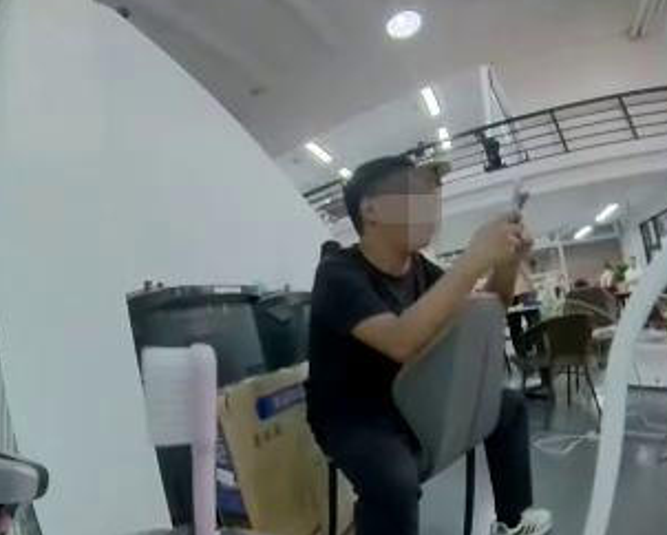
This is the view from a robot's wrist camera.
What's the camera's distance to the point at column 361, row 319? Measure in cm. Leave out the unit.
79

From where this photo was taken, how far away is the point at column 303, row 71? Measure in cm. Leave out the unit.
517

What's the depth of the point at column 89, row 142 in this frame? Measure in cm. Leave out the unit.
64

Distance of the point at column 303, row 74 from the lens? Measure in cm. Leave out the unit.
521

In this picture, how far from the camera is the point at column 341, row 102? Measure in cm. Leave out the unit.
584

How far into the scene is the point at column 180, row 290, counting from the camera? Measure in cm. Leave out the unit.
92

